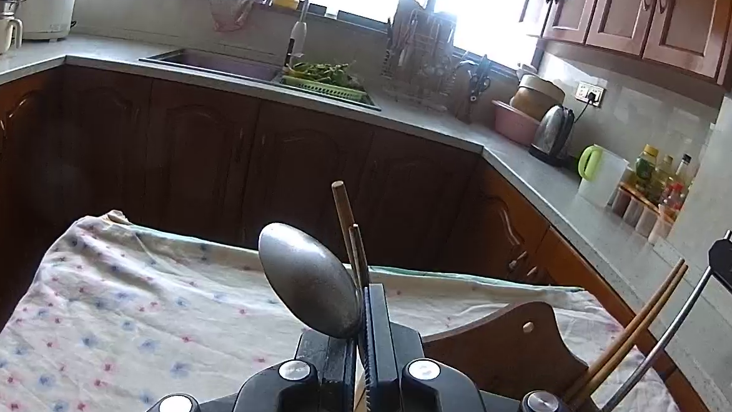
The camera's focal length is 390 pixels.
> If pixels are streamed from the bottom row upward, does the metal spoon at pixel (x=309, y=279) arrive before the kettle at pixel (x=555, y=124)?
yes
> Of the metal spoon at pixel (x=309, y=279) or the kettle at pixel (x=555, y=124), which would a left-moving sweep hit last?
the metal spoon
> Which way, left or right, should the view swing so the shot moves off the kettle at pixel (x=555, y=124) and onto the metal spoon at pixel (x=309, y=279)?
left
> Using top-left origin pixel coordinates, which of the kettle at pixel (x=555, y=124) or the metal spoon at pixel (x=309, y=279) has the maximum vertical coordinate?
the metal spoon
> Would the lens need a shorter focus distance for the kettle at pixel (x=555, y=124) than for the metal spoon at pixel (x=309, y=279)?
no
